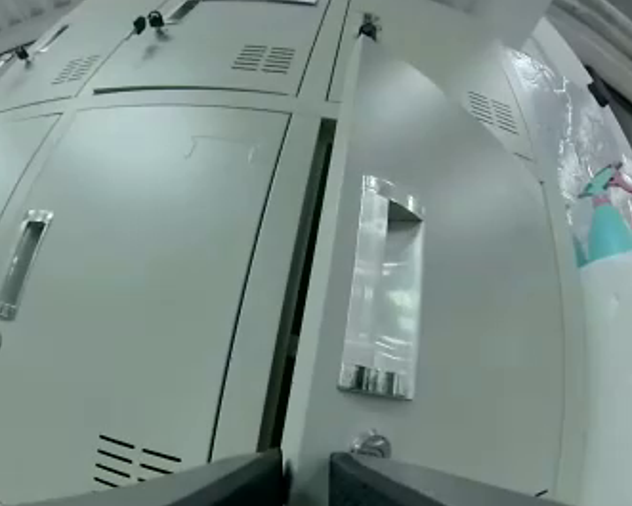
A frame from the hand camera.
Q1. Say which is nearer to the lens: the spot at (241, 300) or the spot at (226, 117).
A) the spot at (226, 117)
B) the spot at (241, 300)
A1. B) the spot at (241, 300)

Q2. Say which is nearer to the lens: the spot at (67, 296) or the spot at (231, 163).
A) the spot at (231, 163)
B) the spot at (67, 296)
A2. B) the spot at (67, 296)

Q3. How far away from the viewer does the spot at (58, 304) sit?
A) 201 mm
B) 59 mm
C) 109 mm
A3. A) 201 mm

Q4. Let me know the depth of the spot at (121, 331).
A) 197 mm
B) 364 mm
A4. A) 197 mm

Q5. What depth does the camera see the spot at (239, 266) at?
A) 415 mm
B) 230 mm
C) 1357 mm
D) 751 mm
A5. B) 230 mm

